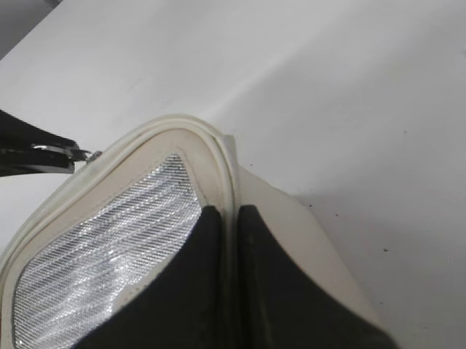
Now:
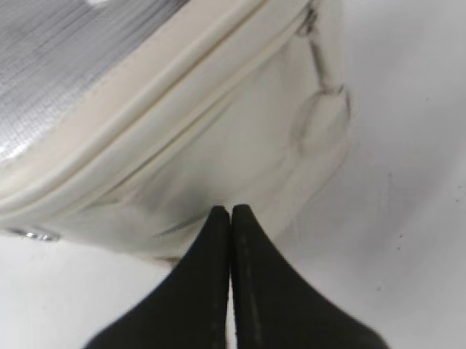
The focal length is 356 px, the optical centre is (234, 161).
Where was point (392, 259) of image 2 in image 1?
out of view
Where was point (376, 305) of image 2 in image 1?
out of view
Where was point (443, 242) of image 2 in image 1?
out of view
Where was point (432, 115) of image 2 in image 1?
out of view
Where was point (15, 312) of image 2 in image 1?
out of view
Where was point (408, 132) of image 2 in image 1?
out of view
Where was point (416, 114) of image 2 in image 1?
out of view
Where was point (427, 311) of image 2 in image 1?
out of view
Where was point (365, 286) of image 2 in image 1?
out of view
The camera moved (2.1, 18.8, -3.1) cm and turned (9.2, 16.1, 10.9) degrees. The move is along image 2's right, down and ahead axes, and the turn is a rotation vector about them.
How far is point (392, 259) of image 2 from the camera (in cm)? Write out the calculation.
In image 1: out of view, so can't triangulate
Depth by eye ≈ 18.0 cm
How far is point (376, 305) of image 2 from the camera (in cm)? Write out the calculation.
In image 1: out of view, so can't triangulate
Depth by eye ≈ 17.3 cm
